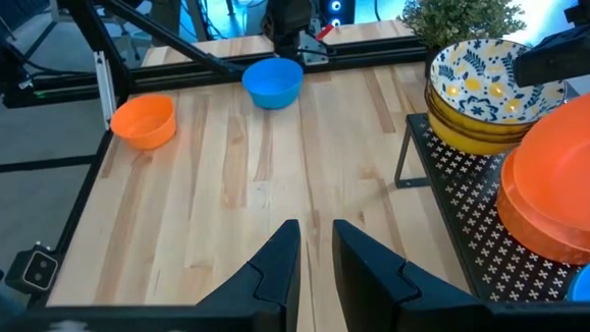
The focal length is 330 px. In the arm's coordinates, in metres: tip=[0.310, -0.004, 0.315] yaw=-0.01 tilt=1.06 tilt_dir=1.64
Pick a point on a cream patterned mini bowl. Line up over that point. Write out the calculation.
Cream patterned mini bowl: at (484, 98)
Spot straight below the gripper: below the picture
Error right in the picture ~ 0.181 m
Error up in the picture ~ 0.247 m
Picture right, in the arm's axes = (cos(yaw), sin(yaw)) = (cos(-0.01), sin(-0.01)) = (1.000, -0.010)
Picture up, in the arm's axes = (-sin(yaw), cos(yaw)) = (0.010, 1.000)
Move = error right * picture right + error up * picture up = 0.181 * (1.000, -0.010) + 0.247 * (0.010, 1.000) = (0.183, 0.245) m
Goal = tip + move = (0.310, -0.004) + (0.183, 0.245) = (0.493, 0.241) m
Distance to move = sqrt(0.183**2 + 0.245**2) = 0.306 m
Lined up before moving (within 0.02 m)? 0.306 >= 0.02, so no
